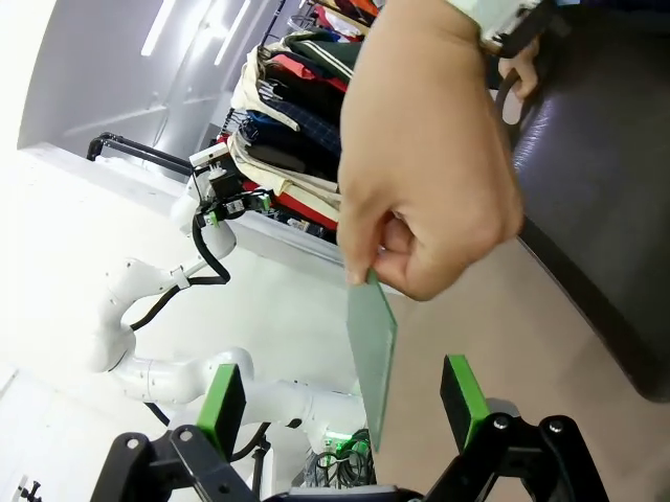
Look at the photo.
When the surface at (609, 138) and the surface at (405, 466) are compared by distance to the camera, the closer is the surface at (609, 138).
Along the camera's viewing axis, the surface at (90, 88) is 2.0 m out.
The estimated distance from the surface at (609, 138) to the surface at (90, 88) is 2.8 m.
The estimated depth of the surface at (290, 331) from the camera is 2.1 m.
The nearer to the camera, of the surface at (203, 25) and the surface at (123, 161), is the surface at (123, 161).
